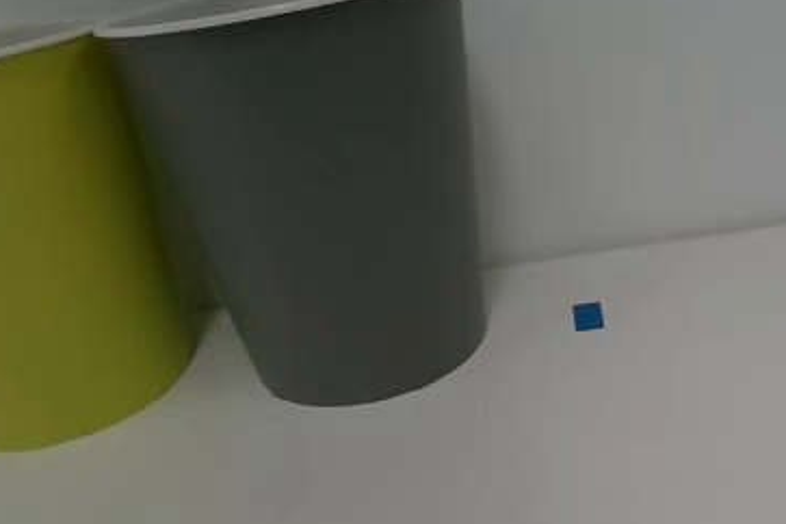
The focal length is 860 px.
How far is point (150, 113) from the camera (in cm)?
47.3
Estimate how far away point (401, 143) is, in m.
0.46
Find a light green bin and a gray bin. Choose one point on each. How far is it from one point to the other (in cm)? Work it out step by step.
Light green bin: at (61, 245), depth ≈ 51.7 cm
Gray bin: at (321, 202), depth ≈ 46.3 cm
Difference across the image ≈ 17.1 cm
Depth difference = 51.7 − 46.3 = 5.4 cm
Total distance = √(difference across the image² + depth difference²) = √(17.1² + 5.4²) = 17.9 cm
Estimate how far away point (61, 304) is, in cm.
53.1
